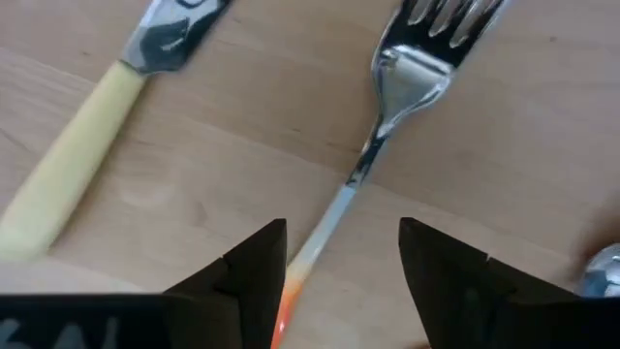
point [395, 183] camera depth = 0.117 metres
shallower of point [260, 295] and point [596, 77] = Point [260, 295]
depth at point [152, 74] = 0.105 metres
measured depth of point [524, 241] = 0.123 metres
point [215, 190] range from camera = 0.125 metres
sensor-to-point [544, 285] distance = 0.061 metres
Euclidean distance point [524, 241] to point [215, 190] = 0.125 metres
